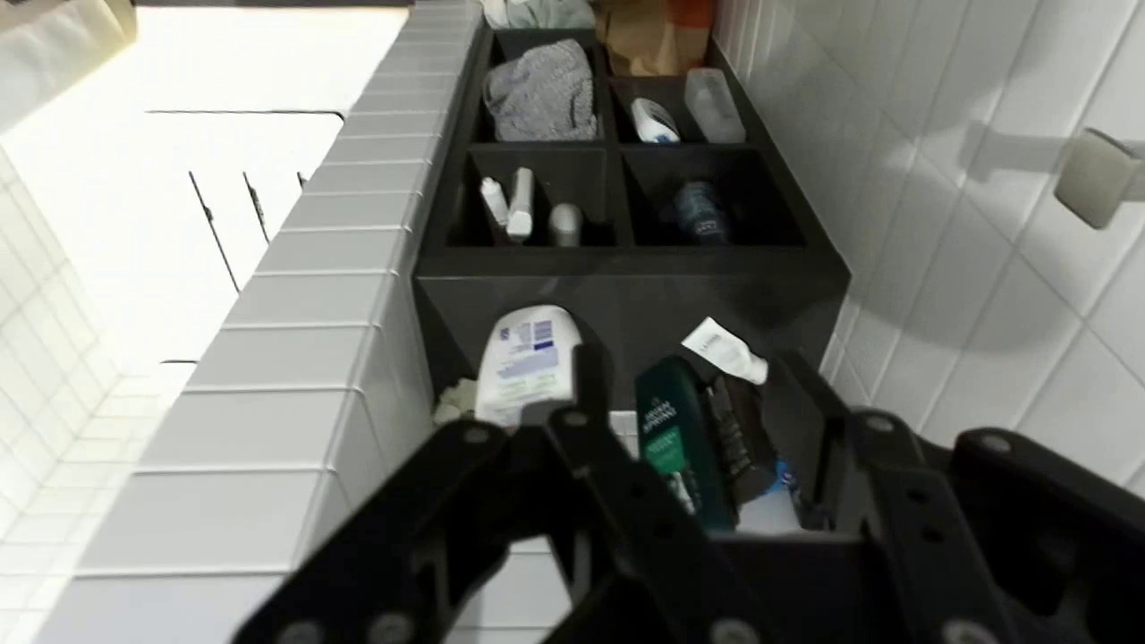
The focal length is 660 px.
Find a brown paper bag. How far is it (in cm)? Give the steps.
Pixel: (654, 32)
Endpoints: (598, 38), (708, 38)
Span in pixels = 708 - 598 = 110 px
Real span ≈ 19.3 cm
Distance from the camera = focal length * real span / span in pixels = 660 * 19.3 / 110 = 115.8 cm
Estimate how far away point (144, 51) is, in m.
1.454
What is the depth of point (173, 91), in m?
1.509
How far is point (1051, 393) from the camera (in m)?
0.400
